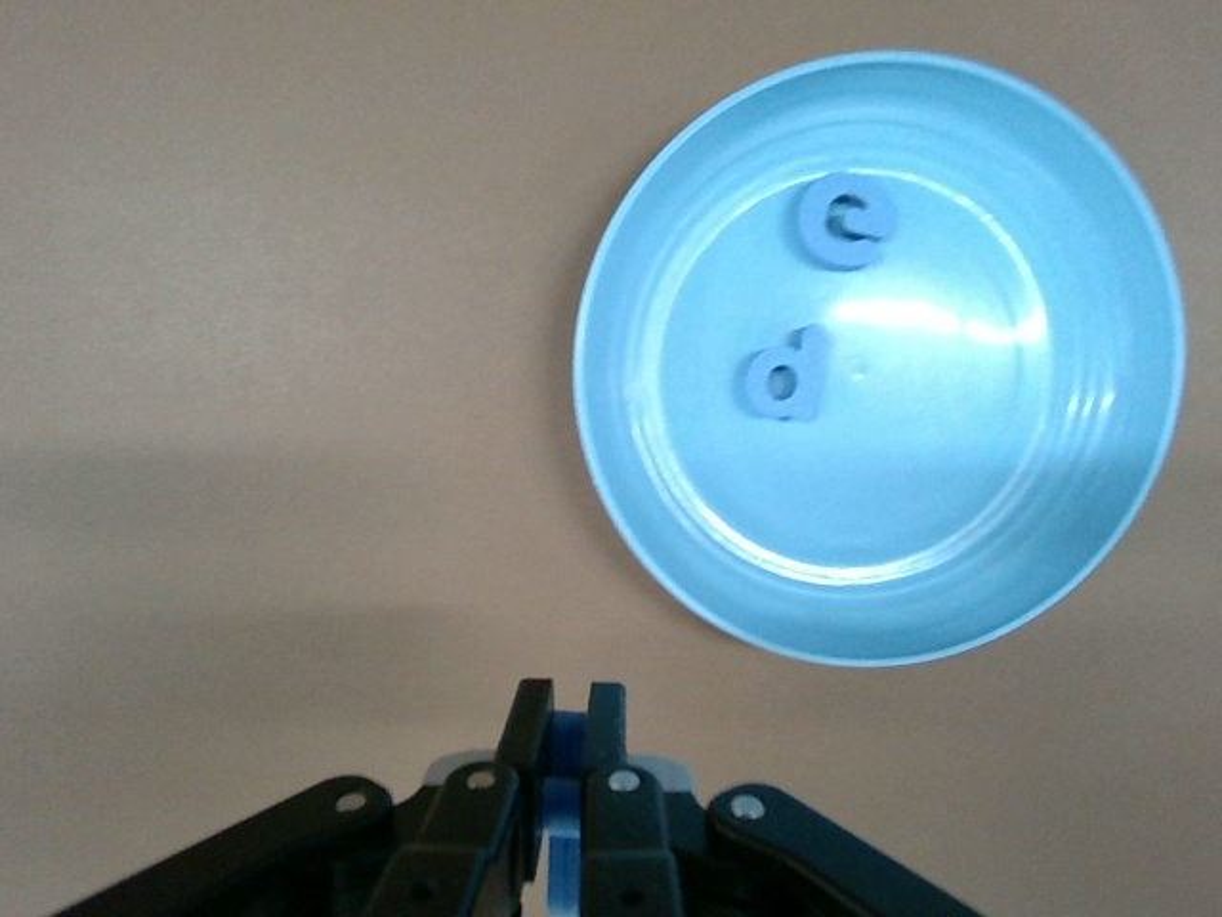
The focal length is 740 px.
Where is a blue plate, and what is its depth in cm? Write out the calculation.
Location: (881, 367)
Edge pixels: (879, 54), (879, 663)
Apparent size = 663 - 54 = 609 px
Actual size: about 19.8 cm
Depth = focal length * actual size / apparent size = 740 * 19.8 / 609 = 24.1 cm
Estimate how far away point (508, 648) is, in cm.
27.7
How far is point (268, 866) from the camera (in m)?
0.095
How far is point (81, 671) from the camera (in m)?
0.277
